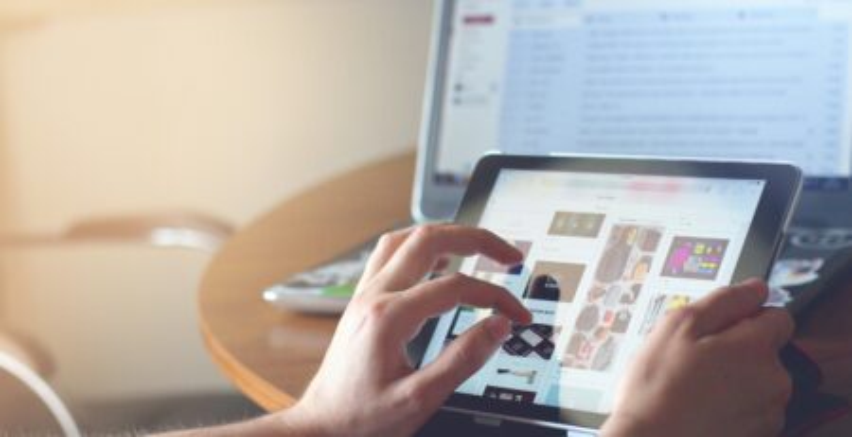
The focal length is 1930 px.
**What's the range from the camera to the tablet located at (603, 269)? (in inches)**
40.0 in.

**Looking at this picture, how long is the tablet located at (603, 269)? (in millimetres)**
220 mm.

